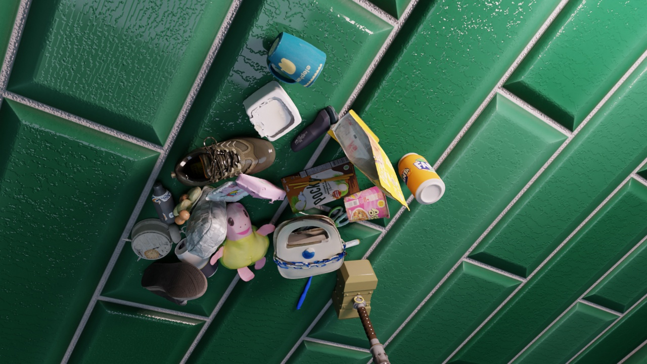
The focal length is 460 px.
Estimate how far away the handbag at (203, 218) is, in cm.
109.3
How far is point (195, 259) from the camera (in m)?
1.192
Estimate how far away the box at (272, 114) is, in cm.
103.9
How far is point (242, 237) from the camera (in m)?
1.175
